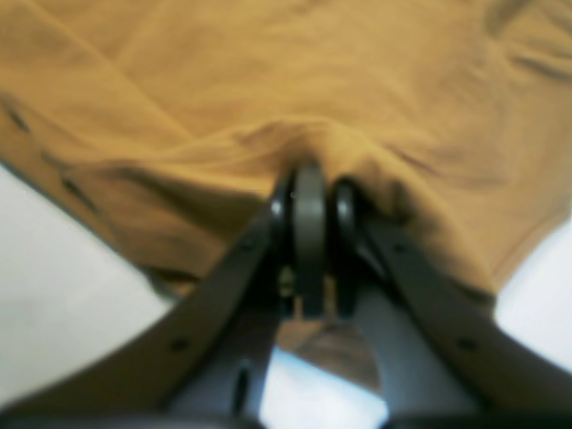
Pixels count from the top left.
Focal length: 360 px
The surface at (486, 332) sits 57 mm from the camera.
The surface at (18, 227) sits 212 mm from the camera.
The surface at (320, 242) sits 93 mm from the camera.
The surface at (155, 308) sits 210 mm from the camera.
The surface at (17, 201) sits 212 mm from the camera.
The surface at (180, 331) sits 62 mm from the camera.
